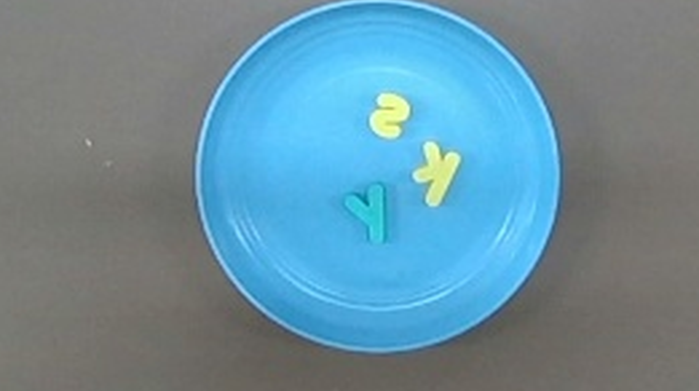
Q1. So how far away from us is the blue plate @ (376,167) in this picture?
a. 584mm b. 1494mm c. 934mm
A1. a

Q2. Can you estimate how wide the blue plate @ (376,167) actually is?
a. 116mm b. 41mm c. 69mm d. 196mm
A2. d

